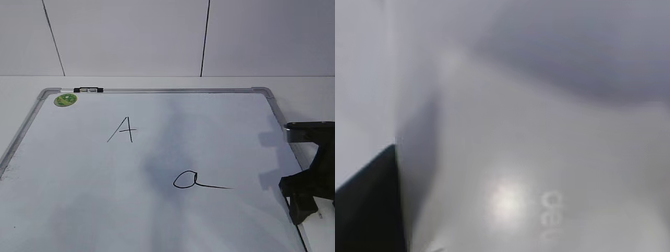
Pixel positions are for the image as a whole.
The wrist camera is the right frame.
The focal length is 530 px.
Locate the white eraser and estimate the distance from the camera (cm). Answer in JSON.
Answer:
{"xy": [552, 18], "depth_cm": 9.3}

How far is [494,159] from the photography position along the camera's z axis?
0.10 metres

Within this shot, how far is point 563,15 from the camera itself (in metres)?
0.09

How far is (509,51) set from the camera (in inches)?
3.78

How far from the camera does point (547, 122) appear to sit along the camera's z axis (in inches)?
3.98

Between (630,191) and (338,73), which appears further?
(338,73)

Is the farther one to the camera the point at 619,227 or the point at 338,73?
the point at 338,73

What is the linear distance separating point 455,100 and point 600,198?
35 millimetres

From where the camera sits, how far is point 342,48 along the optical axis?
0.14 m

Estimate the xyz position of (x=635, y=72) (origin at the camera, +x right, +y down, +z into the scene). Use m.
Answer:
(0.024, -0.010, 0.096)

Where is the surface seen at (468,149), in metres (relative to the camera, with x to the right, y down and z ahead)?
(-0.006, 0.004, 0.105)

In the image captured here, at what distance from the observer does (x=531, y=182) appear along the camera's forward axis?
10.7 cm

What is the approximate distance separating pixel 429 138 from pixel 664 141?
1.77 inches

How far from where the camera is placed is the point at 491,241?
4.51 inches

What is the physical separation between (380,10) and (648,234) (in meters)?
0.08

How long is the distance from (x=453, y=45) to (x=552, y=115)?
23mm

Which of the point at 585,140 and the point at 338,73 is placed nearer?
the point at 585,140

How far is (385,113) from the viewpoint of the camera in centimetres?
14.5
